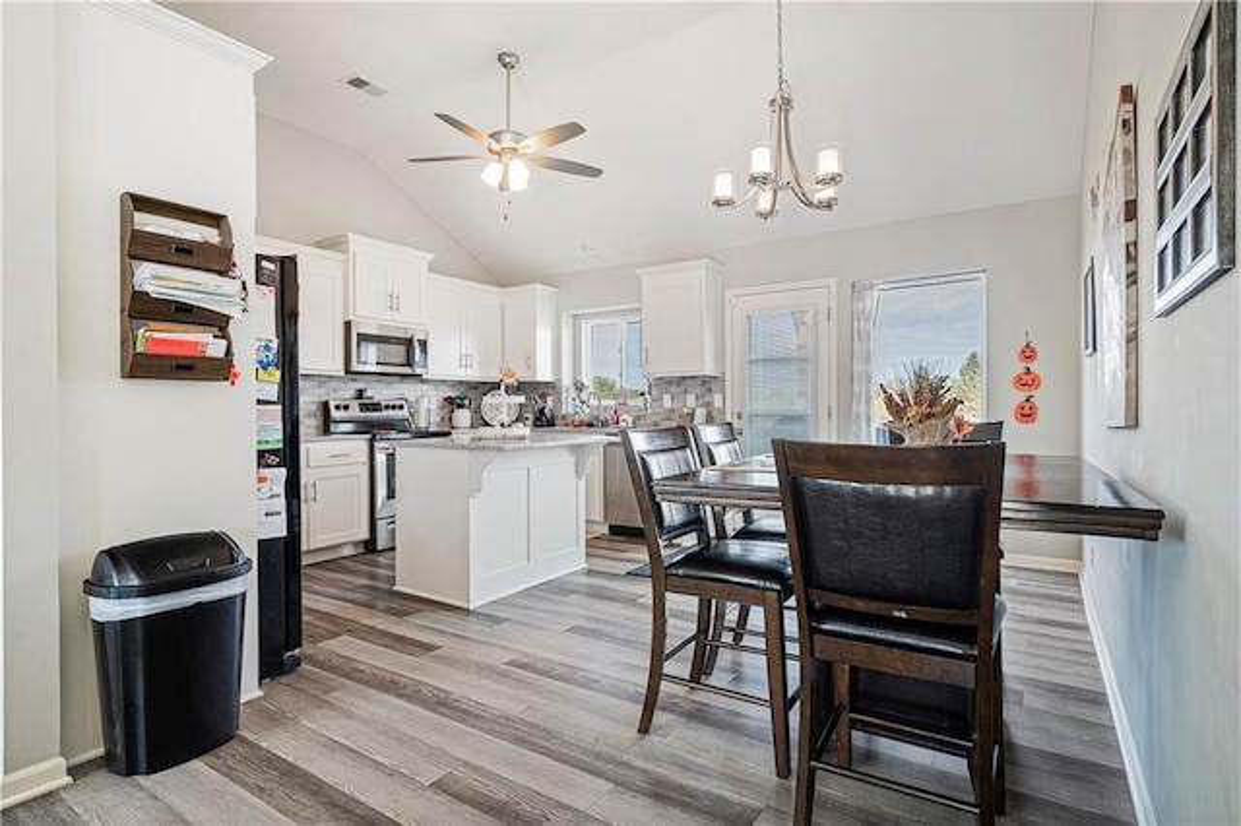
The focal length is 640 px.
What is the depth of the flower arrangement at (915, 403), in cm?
221.1
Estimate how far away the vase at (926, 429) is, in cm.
222.1
